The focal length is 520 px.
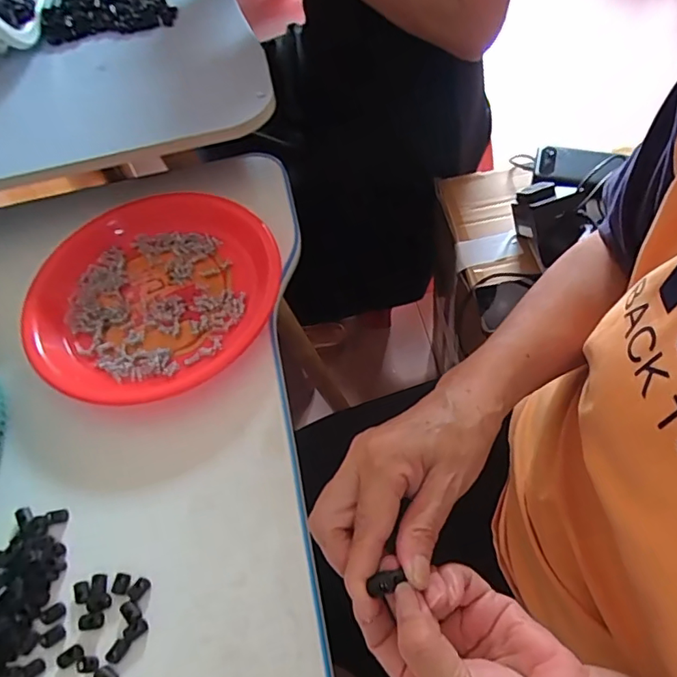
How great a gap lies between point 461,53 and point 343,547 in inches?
23.65

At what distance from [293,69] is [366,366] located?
602mm

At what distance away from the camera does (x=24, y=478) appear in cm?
44.7

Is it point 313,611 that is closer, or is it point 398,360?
point 313,611

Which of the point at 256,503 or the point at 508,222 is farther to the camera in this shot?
the point at 508,222

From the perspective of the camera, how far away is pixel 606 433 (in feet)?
0.847

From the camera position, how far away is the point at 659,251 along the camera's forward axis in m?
0.274

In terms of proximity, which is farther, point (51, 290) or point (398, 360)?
point (398, 360)

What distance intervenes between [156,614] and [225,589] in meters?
0.050

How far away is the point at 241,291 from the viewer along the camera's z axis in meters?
0.505

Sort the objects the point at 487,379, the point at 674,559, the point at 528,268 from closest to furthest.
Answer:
the point at 674,559, the point at 487,379, the point at 528,268

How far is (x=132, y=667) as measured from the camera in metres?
0.359

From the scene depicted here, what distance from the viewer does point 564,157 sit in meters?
0.790

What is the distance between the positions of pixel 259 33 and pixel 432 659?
260.3cm

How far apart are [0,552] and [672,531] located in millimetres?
463

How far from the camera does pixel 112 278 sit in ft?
1.800

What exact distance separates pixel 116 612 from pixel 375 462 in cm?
25.3

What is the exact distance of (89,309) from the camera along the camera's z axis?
53.2cm

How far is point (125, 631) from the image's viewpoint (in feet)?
1.211

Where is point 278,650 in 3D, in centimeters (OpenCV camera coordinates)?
(-4.1, 21.9, 35.3)

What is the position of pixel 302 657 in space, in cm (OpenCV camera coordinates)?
(-2.4, 22.3, 35.0)

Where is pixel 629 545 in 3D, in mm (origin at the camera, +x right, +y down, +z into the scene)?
(150, 107, 247)

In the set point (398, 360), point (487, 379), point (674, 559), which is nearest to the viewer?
point (674, 559)
